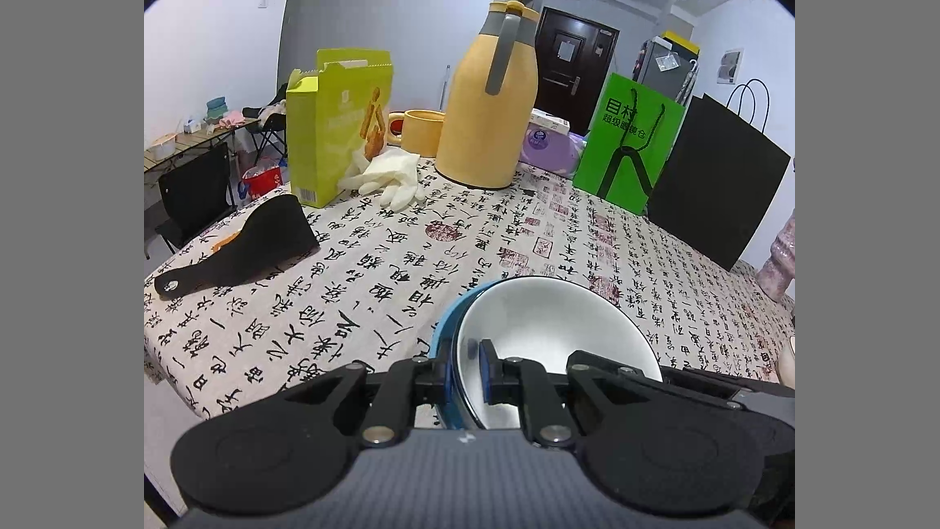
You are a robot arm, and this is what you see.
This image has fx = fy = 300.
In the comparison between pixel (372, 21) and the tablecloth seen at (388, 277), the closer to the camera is the tablecloth seen at (388, 277).
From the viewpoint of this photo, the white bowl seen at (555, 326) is 18 centimetres away.
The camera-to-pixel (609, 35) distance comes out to 325 centimetres.
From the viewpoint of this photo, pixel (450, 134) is 47 centimetres away.
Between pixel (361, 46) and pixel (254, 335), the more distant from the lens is pixel (361, 46).
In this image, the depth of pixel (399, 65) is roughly 254 centimetres.
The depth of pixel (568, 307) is 18 centimetres.
